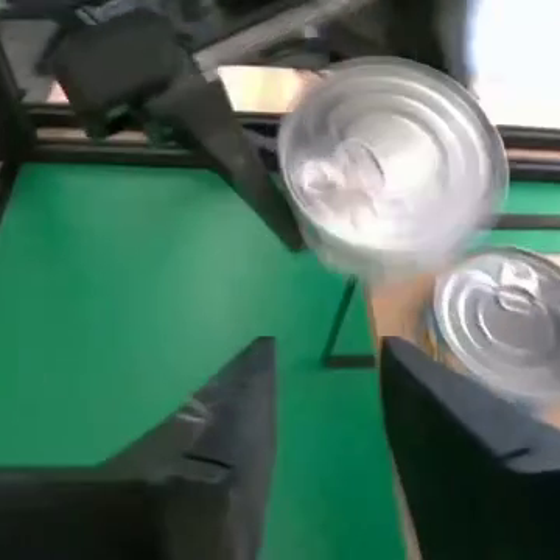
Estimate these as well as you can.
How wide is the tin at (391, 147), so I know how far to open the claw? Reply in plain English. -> The true width of the tin at (391, 147) is 3.5 inches.
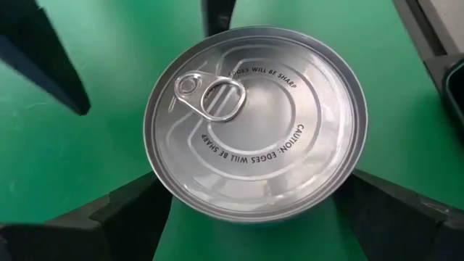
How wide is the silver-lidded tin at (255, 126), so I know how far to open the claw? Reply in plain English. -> The true width of the silver-lidded tin at (255, 126) is 3.1 inches.
